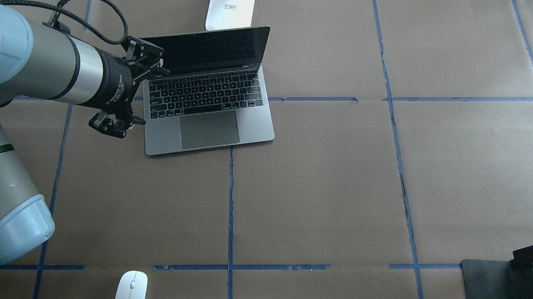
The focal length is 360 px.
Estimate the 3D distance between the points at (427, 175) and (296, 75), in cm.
39.6
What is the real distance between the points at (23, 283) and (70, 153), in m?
0.29
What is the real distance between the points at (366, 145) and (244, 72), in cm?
35.5
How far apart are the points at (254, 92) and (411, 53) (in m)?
0.44
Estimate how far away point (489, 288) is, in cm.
74.5
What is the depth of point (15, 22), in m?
0.31
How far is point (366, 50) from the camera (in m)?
0.95
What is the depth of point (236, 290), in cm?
73.9
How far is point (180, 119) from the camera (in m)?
0.87
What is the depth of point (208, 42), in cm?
90.8
